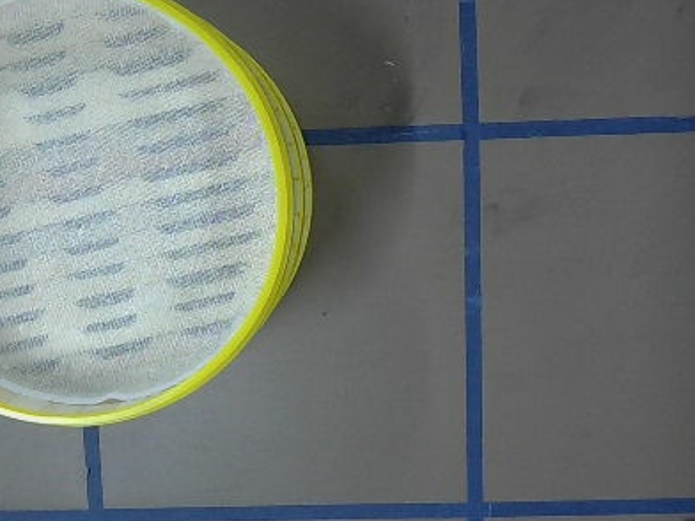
The distance from the camera to the spot at pixel (x=596, y=0) is 470 millimeters.
Given the spot at pixel (x=148, y=344) and the spot at pixel (x=387, y=312), the farther one from the lens is the spot at pixel (x=387, y=312).
Seen from the camera, the spot at pixel (x=591, y=497) lies at a depth of 516 millimeters.
The range from the camera to the spot at pixel (x=623, y=197) is 487 millimeters.
